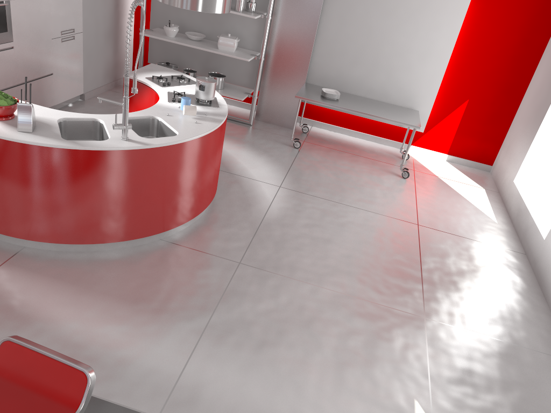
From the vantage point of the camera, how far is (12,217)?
336 cm

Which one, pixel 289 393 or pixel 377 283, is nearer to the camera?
pixel 289 393

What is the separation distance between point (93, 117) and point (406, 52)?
4.09m

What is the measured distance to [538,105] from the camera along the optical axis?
5.64 meters

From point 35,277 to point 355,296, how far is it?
2.33 meters

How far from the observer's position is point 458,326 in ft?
12.0

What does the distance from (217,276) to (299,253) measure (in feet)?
2.66

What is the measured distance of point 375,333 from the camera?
11.2 ft

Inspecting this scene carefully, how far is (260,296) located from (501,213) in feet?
11.5

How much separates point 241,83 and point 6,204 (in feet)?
13.2

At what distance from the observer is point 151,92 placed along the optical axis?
4.51 m

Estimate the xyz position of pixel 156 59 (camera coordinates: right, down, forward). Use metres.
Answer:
(-1.70, -2.10, 6.81)

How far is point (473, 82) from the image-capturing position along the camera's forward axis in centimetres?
628

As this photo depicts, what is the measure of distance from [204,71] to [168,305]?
433 cm

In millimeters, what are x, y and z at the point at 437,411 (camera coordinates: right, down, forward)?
(988, 1251, 2915)

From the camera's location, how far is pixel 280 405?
2742 mm

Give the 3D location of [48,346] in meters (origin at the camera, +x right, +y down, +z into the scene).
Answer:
(-1.33, 0.82, 2.79)

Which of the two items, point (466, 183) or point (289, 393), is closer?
point (289, 393)

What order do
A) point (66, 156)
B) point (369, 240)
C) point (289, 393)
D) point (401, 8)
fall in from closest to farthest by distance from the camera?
point (289, 393), point (66, 156), point (369, 240), point (401, 8)

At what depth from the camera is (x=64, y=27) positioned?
5.46 metres

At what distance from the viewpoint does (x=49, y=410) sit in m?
1.66

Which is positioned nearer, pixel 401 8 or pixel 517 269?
pixel 517 269

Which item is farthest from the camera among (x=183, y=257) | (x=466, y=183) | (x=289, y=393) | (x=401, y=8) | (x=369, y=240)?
(x=466, y=183)
